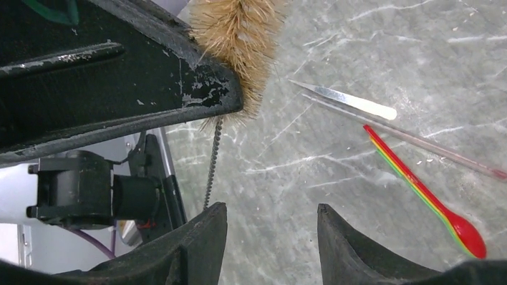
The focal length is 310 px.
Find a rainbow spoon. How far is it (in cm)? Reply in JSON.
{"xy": [463, 232], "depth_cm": 23.8}
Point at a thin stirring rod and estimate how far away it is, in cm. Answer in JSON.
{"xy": [398, 132], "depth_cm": 28.1}
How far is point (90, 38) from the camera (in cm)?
8.5
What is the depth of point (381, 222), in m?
0.281
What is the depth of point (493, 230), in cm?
23.3
